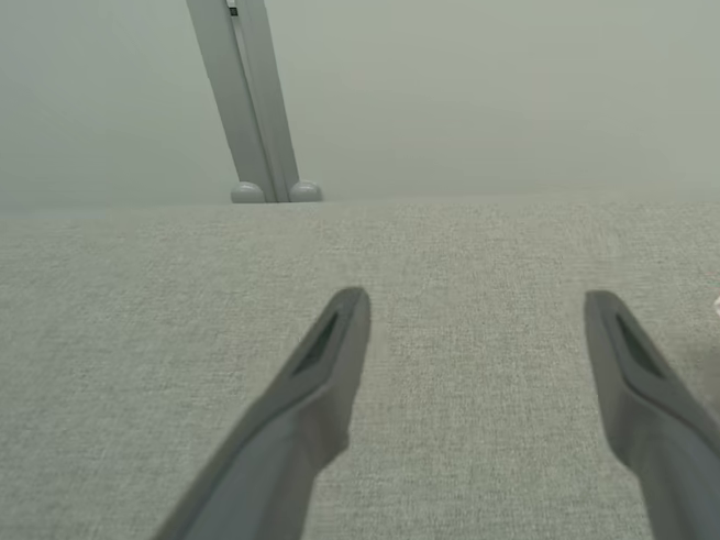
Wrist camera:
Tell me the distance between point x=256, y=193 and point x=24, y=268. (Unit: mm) 356
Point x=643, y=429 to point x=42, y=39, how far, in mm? 739
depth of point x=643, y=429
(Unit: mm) 75
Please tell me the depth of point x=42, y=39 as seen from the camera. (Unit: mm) 642
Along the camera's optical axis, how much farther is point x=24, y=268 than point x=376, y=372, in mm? 135
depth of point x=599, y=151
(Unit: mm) 620
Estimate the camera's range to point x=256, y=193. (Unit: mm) 715
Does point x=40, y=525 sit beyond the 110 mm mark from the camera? yes
